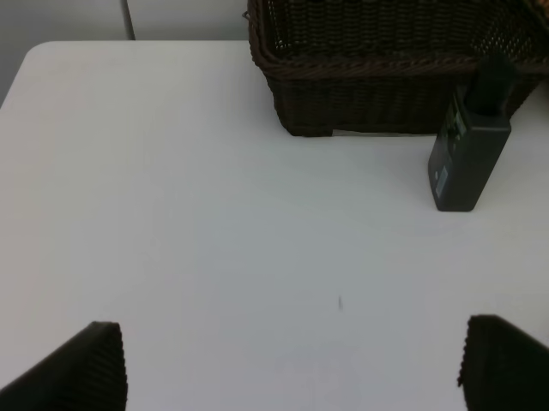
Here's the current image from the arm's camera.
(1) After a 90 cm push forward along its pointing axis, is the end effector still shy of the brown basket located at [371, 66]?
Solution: no
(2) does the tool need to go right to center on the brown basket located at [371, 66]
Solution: yes
